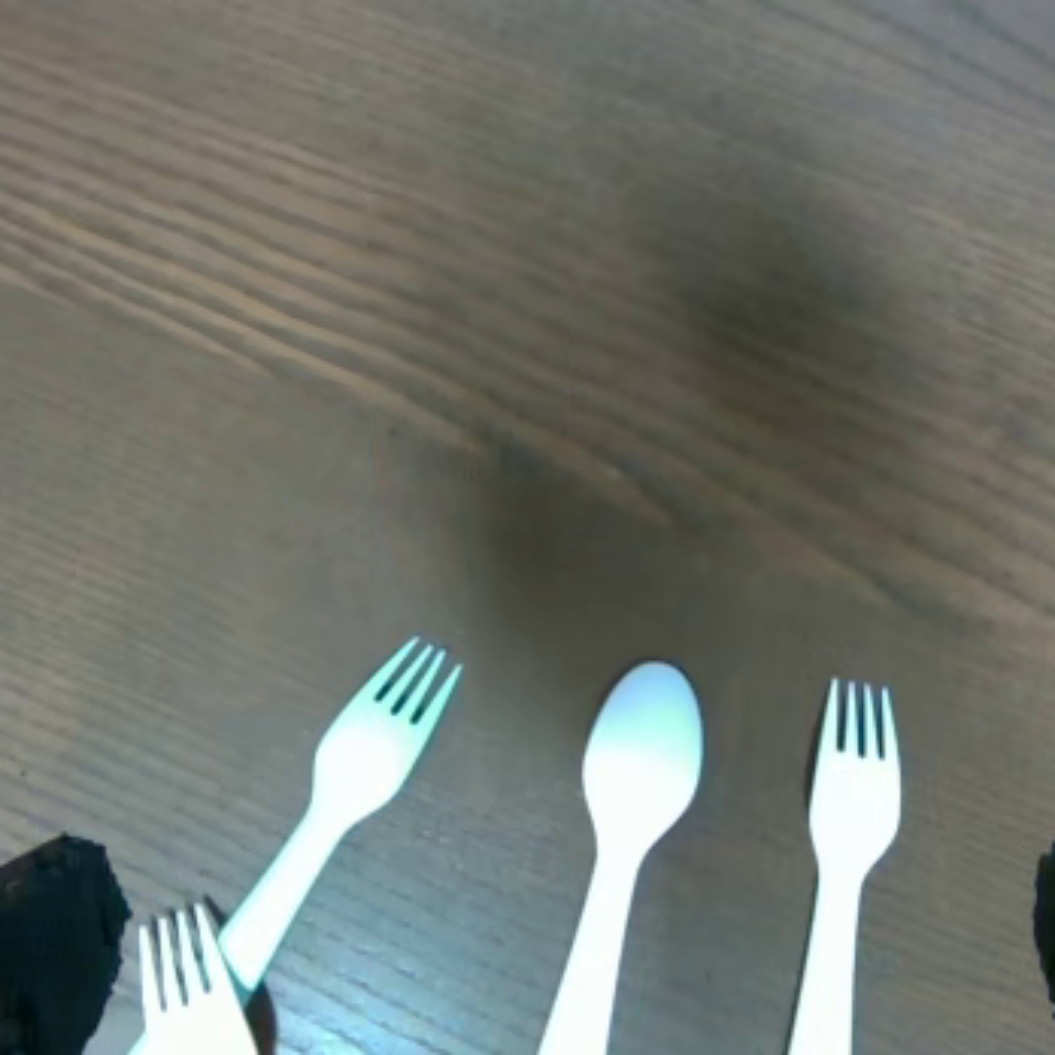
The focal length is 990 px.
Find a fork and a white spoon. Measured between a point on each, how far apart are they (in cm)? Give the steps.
Fork: at (192, 1026), depth: about 26.2 cm
White spoon: at (644, 741), depth: about 28.5 cm
Difference across the image: about 14.3 cm
Depth difference = 28.5 - 26.2 = 2.3 cm
Straight-line distance = sqrt(difference across the image^2 + depth difference^2) = sqrt(14.3^2 + 2.3^2) = 14.5 cm
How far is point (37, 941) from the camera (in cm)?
8.3
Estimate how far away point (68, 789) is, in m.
0.282
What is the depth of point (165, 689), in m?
0.290
